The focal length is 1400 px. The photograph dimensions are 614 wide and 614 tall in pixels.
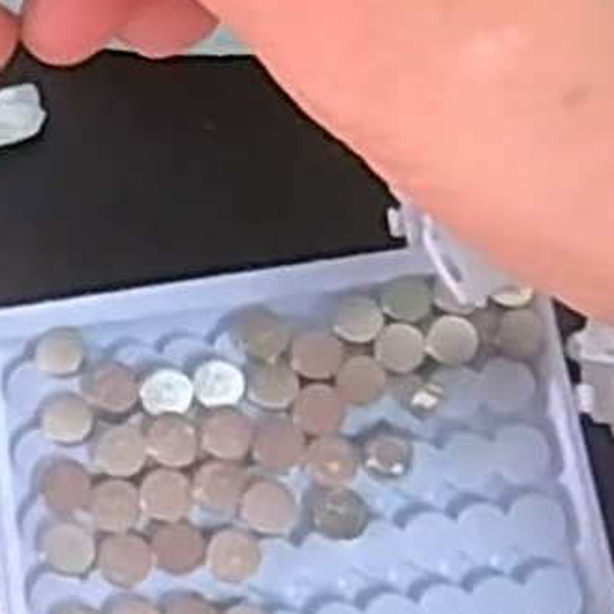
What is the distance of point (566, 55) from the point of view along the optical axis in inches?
5.27

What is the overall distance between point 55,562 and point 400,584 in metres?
0.074

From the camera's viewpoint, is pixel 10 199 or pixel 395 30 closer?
pixel 395 30

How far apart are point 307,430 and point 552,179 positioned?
174mm

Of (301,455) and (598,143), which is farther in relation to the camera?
(301,455)

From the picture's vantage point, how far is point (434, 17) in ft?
0.448

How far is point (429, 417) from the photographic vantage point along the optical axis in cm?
31.4

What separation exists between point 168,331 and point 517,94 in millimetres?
191

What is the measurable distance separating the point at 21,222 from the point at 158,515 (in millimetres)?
85

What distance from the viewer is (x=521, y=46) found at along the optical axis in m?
0.135

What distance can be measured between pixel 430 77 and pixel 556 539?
19.2 cm

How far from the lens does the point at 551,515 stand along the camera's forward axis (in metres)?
0.312

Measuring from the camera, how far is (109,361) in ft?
1.013

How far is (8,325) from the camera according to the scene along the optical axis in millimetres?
312

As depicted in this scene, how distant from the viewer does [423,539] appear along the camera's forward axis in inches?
12.15

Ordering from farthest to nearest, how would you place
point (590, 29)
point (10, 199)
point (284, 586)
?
point (10, 199) → point (284, 586) → point (590, 29)

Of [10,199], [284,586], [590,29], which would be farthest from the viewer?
[10,199]

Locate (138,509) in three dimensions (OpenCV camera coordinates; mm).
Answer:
(-36, 43, 300)

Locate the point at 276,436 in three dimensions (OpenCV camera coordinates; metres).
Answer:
(-0.007, 0.028, 0.306)

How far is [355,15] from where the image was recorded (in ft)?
0.458

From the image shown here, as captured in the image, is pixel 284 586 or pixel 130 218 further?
pixel 130 218

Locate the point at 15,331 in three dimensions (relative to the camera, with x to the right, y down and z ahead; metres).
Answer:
(-0.066, 0.006, 0.312)

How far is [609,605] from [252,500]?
7.8 centimetres
